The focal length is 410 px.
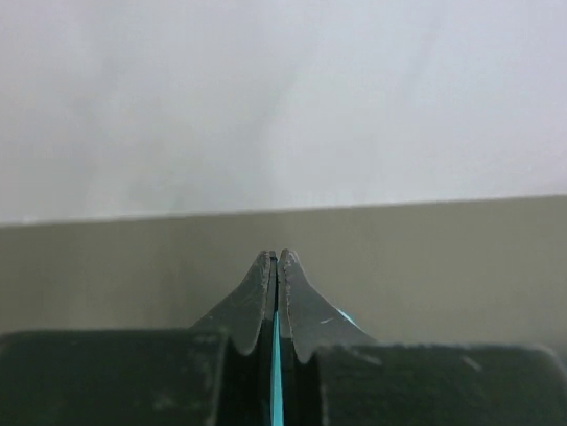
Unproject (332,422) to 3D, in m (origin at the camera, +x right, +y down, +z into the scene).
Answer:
(0.004, 0.015, 0.030)

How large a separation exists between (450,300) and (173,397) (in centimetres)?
38.1

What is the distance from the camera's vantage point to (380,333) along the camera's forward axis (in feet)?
1.04

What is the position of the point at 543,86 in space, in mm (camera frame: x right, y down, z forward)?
(158, -77, 248)

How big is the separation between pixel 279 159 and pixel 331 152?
0.04m

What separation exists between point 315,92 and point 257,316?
13.1cm

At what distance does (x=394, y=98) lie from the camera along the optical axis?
215 millimetres

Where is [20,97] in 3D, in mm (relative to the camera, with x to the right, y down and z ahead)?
(-94, -41, 142)

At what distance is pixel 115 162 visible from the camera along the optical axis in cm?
19.9

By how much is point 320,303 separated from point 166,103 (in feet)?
0.37

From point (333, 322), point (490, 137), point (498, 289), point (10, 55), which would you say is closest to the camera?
point (333, 322)

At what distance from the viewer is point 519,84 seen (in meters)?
0.24

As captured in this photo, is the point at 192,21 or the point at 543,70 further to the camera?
the point at 543,70

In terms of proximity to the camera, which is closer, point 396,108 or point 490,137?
point 396,108

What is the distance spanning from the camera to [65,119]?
0.522 ft

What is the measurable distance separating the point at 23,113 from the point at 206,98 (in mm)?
70

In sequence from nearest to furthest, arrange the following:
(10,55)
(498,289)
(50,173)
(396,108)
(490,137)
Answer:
(10,55)
(50,173)
(396,108)
(490,137)
(498,289)

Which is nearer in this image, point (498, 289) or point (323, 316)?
point (323, 316)

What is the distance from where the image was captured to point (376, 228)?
366 mm

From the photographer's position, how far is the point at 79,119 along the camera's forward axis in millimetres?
162

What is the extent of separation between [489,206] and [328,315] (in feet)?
1.47

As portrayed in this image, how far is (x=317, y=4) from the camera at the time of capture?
14.0cm

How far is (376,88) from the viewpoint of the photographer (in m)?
0.20
